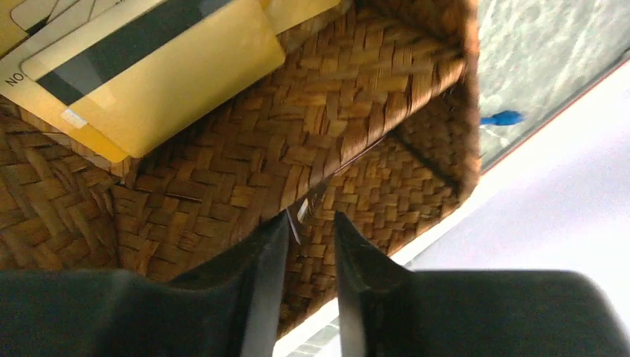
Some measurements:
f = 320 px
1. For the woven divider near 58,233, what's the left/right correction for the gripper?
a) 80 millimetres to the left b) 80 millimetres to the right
a
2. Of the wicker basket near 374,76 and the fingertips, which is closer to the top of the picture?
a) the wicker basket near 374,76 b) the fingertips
a
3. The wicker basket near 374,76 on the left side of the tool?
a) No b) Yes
a
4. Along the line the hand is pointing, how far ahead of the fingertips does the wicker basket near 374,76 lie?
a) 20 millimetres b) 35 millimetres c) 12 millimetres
b
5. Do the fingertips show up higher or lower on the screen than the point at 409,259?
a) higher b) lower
a
